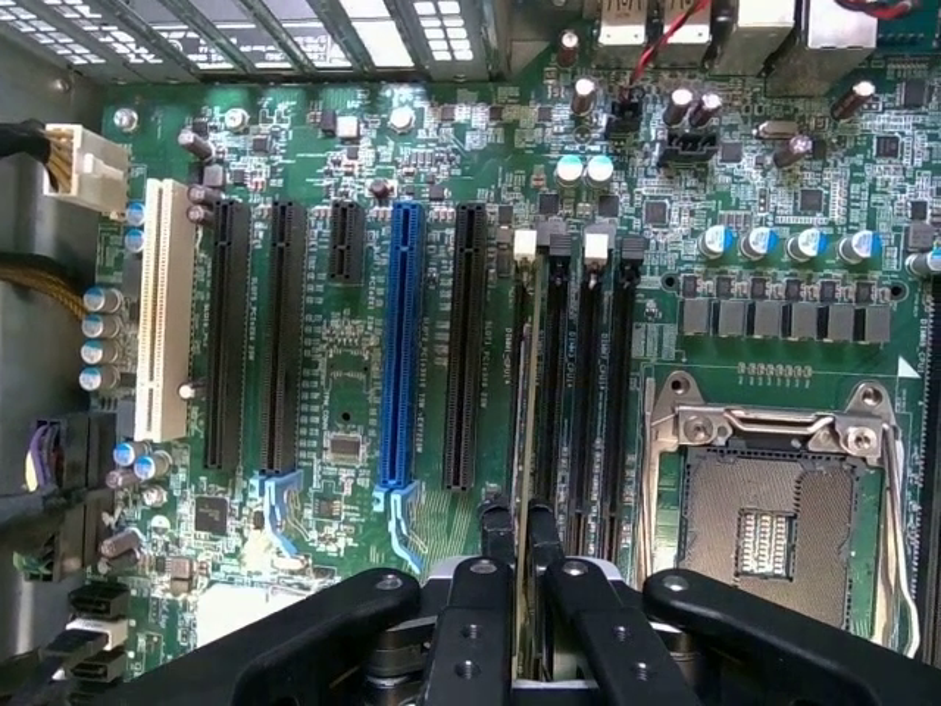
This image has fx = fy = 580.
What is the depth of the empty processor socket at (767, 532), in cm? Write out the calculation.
True size ≈ 4.7 cm
Edges: (686, 523), (846, 542)
Apparent size = √((846 − 686)² + (542 − 523)²) = 161 px
Distance = focal length × true size ÷ apparent size = 580 × 4.7 ÷ 161 = 16.9 cm
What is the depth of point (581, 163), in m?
0.176
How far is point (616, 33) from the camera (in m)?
0.166
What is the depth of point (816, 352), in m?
0.175
